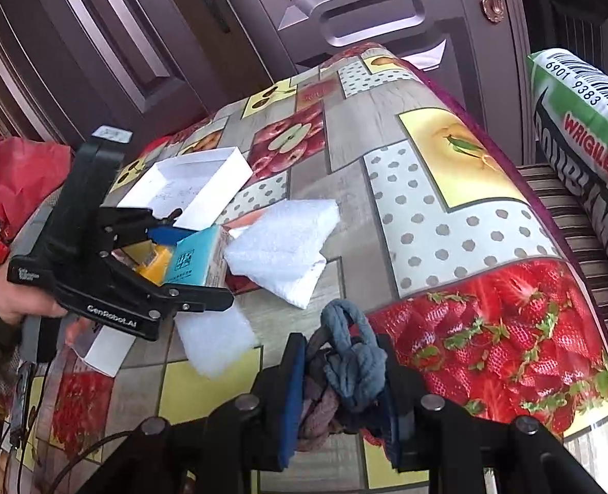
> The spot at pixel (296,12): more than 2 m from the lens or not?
no
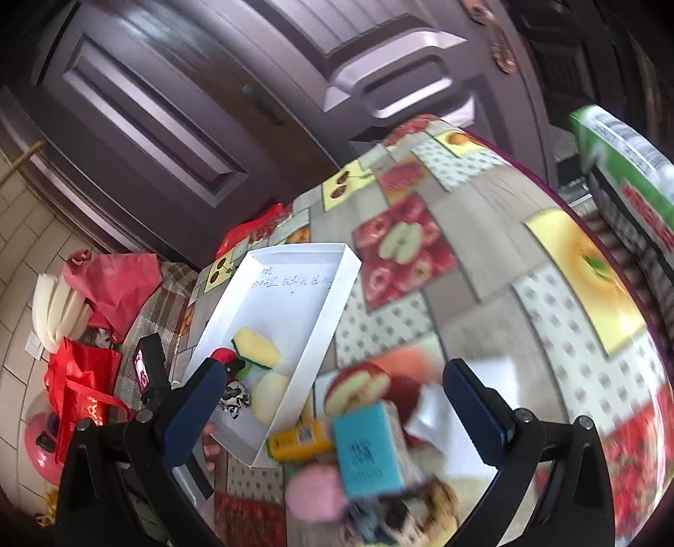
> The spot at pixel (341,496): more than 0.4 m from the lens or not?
no
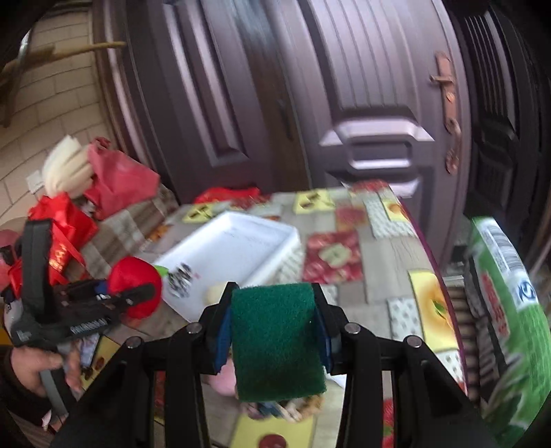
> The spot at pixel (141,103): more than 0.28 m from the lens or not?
yes
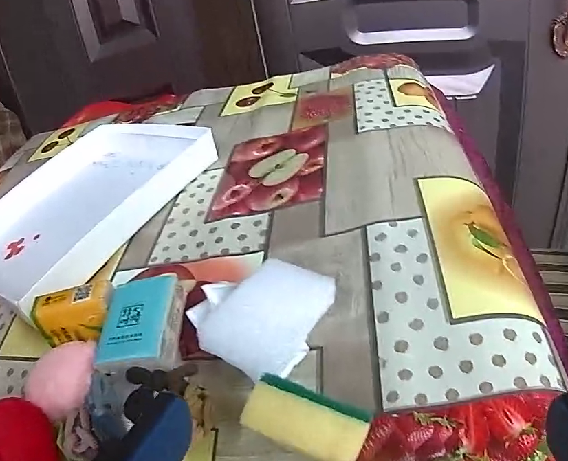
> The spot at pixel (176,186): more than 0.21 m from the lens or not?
yes
